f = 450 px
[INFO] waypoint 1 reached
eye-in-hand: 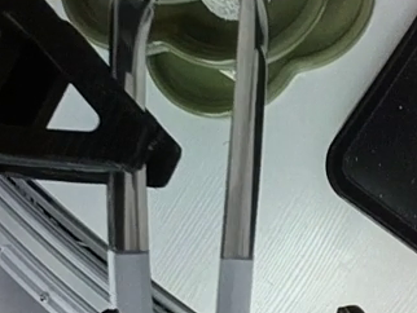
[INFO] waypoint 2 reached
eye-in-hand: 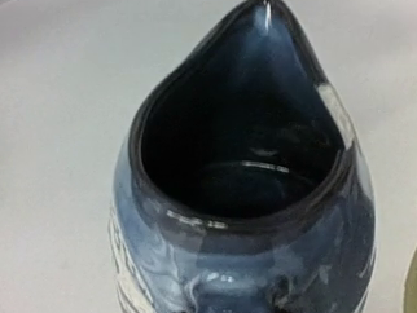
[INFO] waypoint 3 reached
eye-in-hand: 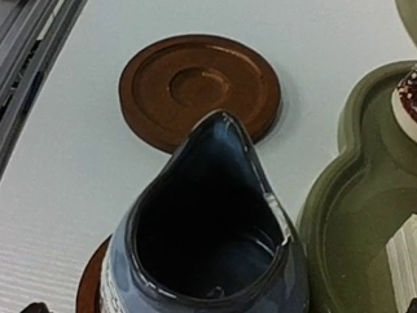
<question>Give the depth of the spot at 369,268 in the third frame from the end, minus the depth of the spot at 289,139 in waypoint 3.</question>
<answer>11.5 centimeters</answer>
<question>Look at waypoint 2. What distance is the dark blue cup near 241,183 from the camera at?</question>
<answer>15.5 centimeters</answer>
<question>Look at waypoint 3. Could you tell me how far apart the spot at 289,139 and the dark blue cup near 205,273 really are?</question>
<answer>11.4 centimeters</answer>
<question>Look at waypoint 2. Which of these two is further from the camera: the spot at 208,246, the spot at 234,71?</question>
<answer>The spot at 234,71</answer>
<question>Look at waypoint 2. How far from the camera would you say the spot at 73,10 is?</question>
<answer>34.6 centimeters</answer>
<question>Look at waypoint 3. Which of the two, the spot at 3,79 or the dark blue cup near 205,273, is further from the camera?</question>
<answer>The spot at 3,79</answer>
